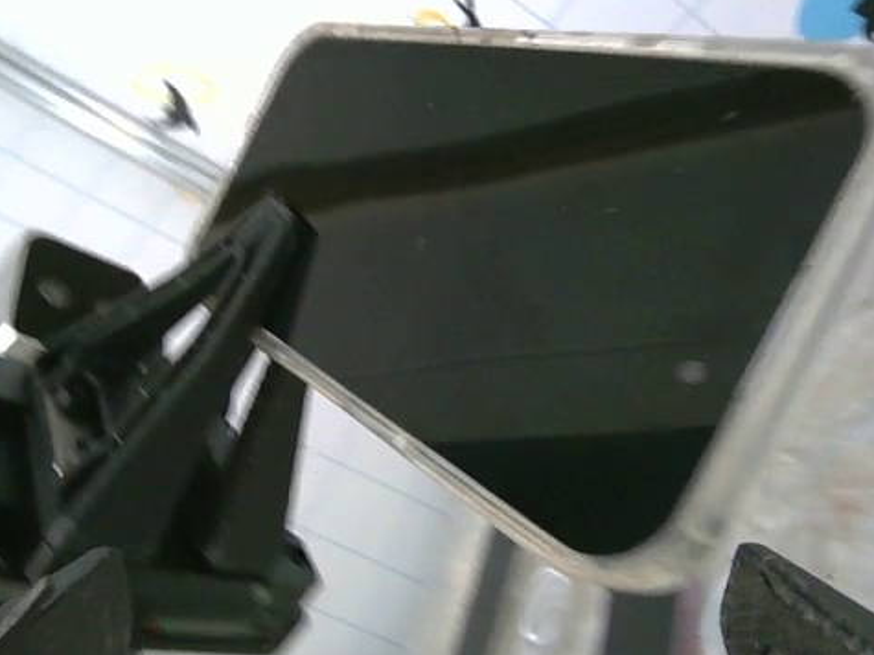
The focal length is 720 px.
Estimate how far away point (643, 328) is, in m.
0.09
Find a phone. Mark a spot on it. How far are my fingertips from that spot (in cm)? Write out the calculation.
Where the fingertips would meet: pixel (429, 588), depth: about 9.5 cm
Phone: pixel (567, 223), depth: about 10.8 cm
Forward = object depth - fingertip depth = 10.8 - 9.5 = 1.3 cm
Right of the fingertips: about 2.1 cm
Down from the fingertips: about -5.0 cm
Straight-line distance = sqrt(forward^2 + right^2 + down^2) = sqrt(1.3^2 + 2.1^2 + (-5.0)^2) = 5.6 cm
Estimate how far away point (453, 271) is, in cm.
12.2
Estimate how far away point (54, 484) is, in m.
0.14
